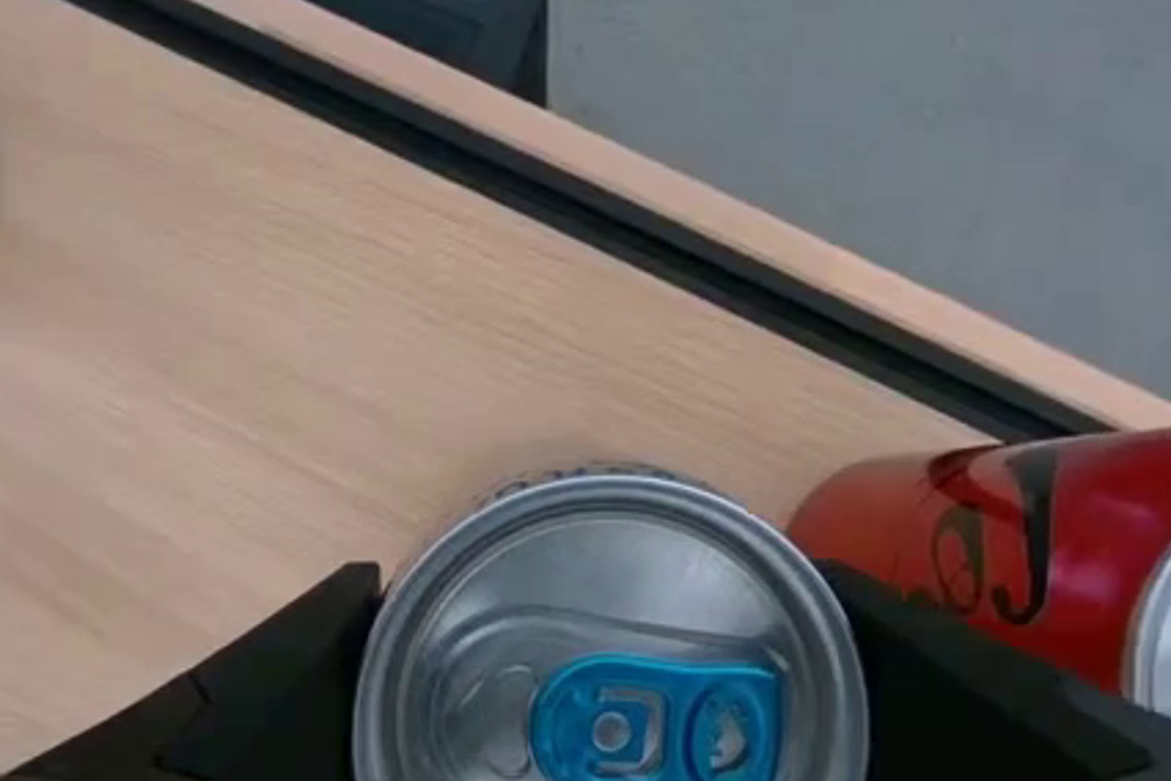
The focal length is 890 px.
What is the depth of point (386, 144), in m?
0.235
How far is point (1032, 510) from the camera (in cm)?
12.4
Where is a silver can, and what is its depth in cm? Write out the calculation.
Location: (611, 738)
Opposite edges: (358, 698), (864, 698)
Apparent span = 864 - 358 = 506 px
Real span: about 5.0 cm
Distance from the camera = focal length * real span / apparent span = 890 * 5.0 / 506 = 8.8 cm
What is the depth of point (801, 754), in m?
0.087
